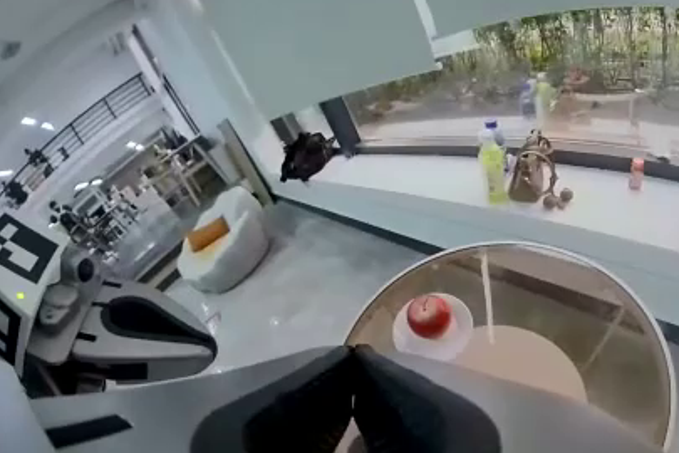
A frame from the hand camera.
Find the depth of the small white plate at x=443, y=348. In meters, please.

Estimated at 0.441 m.

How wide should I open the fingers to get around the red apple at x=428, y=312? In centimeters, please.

About 7.9 cm, judging by the image.

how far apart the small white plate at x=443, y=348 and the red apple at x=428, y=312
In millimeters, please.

They're about 81 mm apart.

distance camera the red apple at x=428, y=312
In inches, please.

I'd say 17.5 in.

